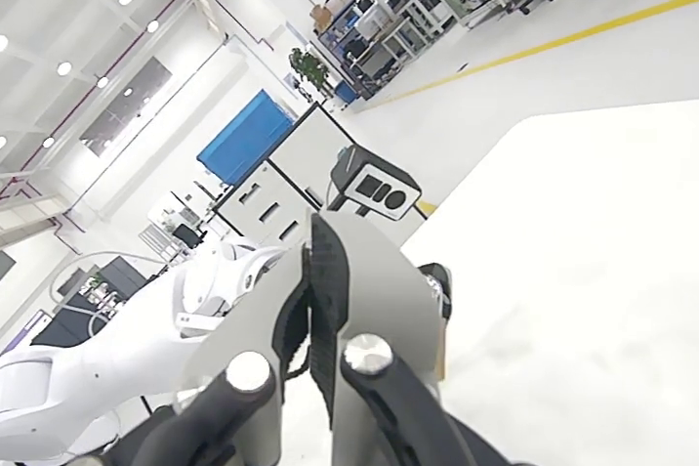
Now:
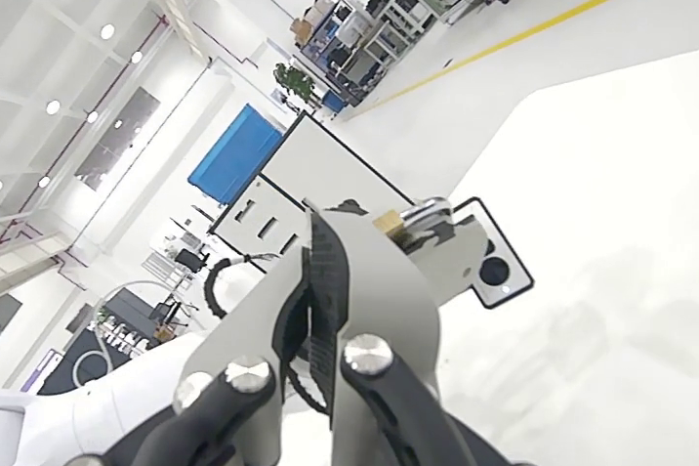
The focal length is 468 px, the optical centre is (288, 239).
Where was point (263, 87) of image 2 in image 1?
[276, 70]
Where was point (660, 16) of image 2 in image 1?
[671, 47]
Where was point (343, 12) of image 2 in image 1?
[364, 3]
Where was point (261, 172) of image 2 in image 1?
[268, 157]
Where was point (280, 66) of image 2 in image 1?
[296, 51]
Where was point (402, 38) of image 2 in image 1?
[421, 36]
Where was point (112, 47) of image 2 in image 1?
[129, 14]
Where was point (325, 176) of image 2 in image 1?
[330, 166]
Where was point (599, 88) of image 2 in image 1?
[588, 126]
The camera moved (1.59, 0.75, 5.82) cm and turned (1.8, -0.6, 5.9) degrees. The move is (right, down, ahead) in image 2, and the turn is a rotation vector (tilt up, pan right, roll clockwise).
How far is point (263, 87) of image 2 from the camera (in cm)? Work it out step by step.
Same point in image 1: (276, 70)
Lens distortion: small
Corrected for the turn = (276, 70) rotated by (-1.8, 0.6, -5.9) degrees = (265, 88)
Shift in x = 265 - 263 = 2 px, too small to triangulate
Depth by eye: about 655.6 cm
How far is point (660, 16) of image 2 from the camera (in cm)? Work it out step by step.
Same point in image 1: (671, 47)
Lens distortion: too large to triangulate
Depth by eye: about 189.3 cm
